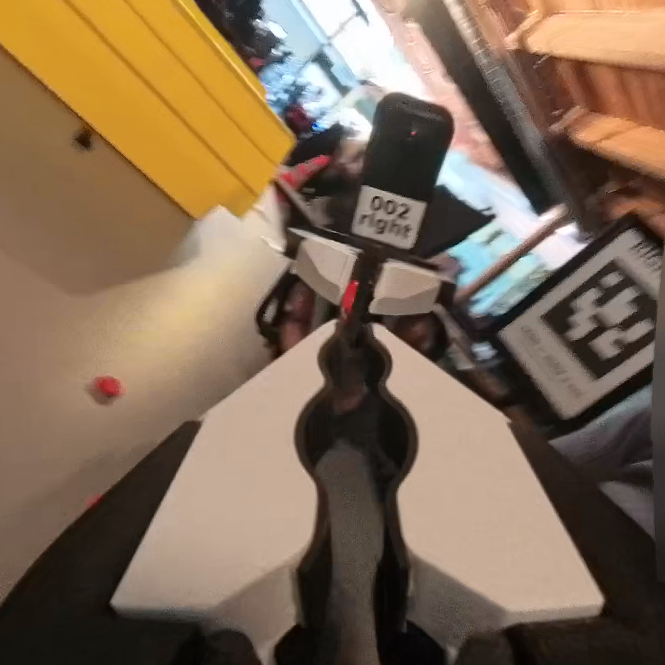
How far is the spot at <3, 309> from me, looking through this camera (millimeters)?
183 mm
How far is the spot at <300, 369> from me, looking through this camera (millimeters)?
111 mm
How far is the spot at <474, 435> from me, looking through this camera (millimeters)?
89 mm
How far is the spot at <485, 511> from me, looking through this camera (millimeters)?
74 mm
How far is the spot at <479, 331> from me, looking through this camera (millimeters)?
908 mm
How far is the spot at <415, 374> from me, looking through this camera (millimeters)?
108 mm
